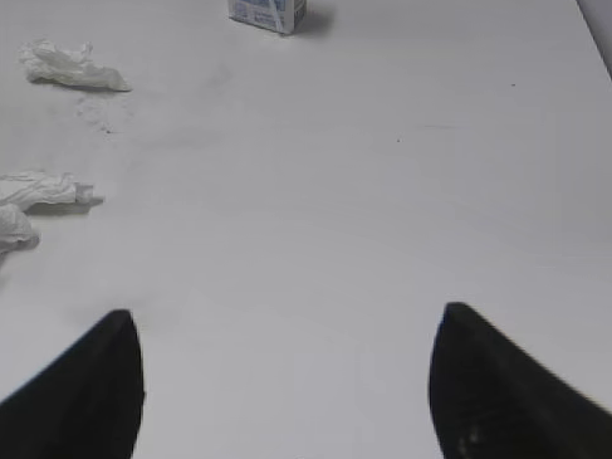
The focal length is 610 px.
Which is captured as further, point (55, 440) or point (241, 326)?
point (241, 326)

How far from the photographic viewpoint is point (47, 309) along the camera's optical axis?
36.9 centimetres

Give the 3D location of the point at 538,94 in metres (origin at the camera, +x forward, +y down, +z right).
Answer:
(0.485, -0.104, 0.180)

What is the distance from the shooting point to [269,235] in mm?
406

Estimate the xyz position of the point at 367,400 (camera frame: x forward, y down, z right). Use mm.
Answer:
(339, 94, 34)

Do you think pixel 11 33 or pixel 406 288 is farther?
pixel 11 33

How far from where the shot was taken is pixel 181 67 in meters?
0.51

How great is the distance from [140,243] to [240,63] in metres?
0.20

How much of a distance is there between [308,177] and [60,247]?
172 millimetres

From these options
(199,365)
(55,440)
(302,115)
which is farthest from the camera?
(302,115)

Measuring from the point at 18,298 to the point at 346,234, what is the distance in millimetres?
207

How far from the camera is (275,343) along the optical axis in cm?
35.9

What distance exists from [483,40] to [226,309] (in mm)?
326

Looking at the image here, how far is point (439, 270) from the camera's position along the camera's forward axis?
39.0cm

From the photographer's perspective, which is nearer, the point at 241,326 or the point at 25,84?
the point at 241,326

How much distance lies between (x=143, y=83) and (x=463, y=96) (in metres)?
0.26

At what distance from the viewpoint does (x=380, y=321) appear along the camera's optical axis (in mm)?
369

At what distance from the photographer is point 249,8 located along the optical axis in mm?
534

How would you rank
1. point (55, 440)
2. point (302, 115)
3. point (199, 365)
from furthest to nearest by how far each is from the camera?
1. point (302, 115)
2. point (199, 365)
3. point (55, 440)

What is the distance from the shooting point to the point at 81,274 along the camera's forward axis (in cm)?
38.4

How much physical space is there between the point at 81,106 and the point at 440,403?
435 mm

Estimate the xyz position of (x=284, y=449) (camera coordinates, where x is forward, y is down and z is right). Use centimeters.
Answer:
(32.2, 11.5, -1.1)

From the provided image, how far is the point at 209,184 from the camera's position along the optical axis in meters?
0.43
